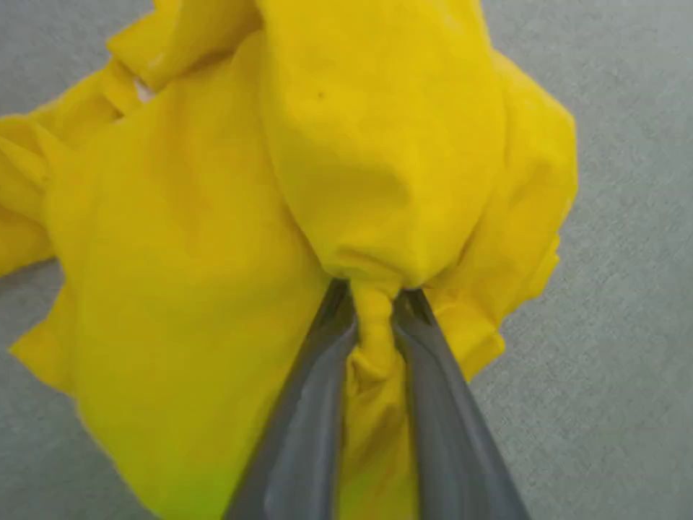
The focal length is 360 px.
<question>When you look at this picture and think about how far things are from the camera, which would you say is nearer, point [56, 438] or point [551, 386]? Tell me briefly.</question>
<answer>Point [56, 438] is closer to the camera.</answer>
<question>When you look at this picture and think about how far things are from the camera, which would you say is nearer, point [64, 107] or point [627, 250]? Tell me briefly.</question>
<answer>Point [64, 107] is closer to the camera.</answer>
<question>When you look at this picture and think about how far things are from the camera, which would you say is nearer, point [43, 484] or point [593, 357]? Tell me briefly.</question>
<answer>Point [43, 484] is closer to the camera.</answer>
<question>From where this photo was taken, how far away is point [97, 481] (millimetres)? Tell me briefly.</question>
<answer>About 117 millimeters from the camera.</answer>
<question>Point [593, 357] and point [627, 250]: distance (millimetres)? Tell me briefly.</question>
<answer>Estimated: 65 millimeters.</answer>
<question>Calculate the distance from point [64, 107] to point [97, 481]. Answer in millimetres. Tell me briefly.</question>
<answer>Looks like 129 millimeters.</answer>
